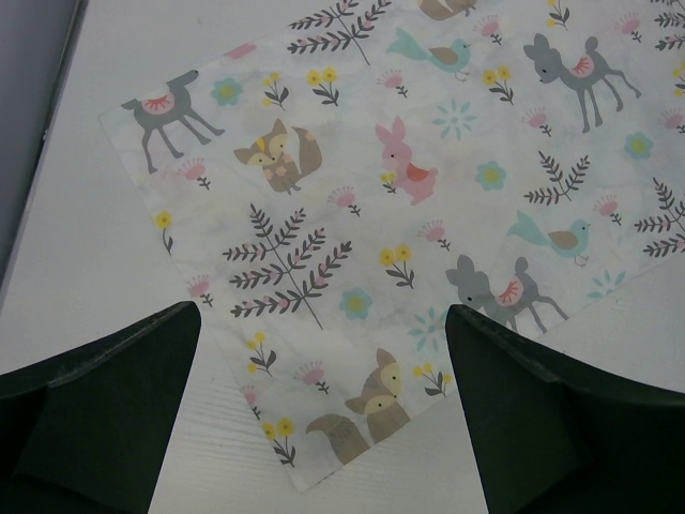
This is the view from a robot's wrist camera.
I need to know which is nearer the camera, the spot at (373, 99) or the spot at (484, 350).
The spot at (484, 350).
Determine whether the spot at (363, 223) is located at a distance greater than 70cm from the camera.
No.
Could you estimate how far the spot at (305, 85) is from the camera? (in cm)
36.5cm.
Could you estimate how far the spot at (332, 316) is from the camera? (in cm)
34.1cm.
The spot at (17, 203) closer than 90cm to the lens?
Yes.
How far is the spot at (288, 362) from me, looking through this camera? (in cm)
33.5cm.
